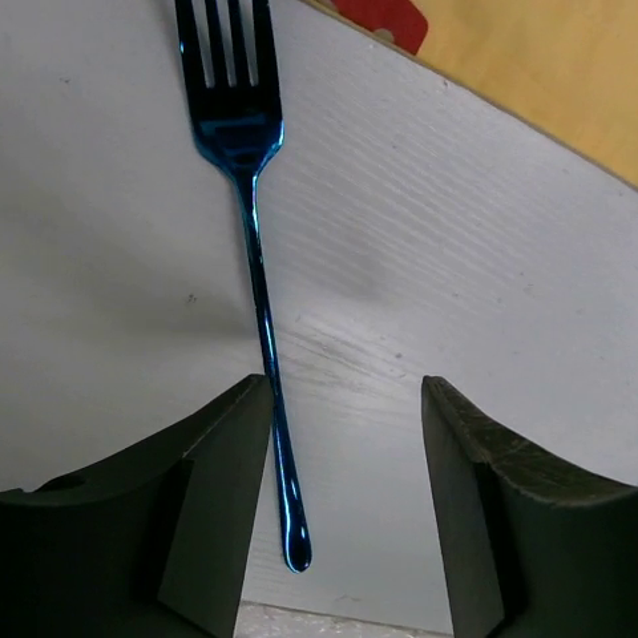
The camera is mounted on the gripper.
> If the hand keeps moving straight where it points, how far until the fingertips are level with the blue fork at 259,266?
2.8 centimetres.
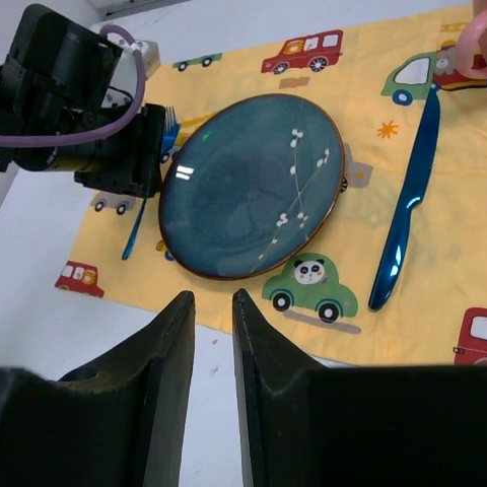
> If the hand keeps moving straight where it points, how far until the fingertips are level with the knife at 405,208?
16.2 centimetres.
